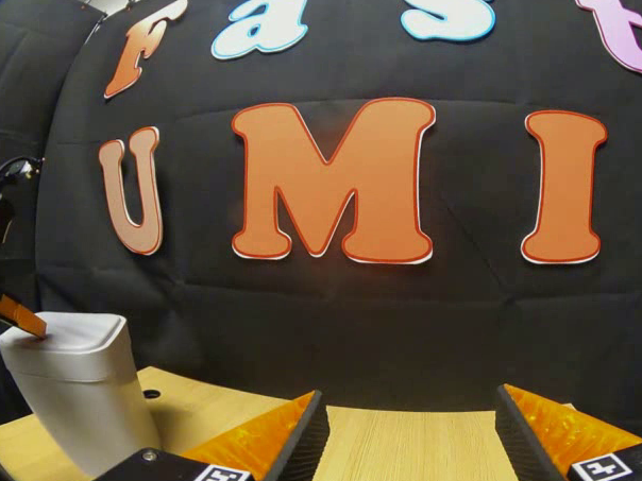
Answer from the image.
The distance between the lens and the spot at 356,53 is 51.1 cm.
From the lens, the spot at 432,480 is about 34.4 cm away.
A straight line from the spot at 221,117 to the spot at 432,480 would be 76.1 cm long.
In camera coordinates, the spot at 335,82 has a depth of 51.9 cm.
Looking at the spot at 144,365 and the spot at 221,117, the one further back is the spot at 144,365.
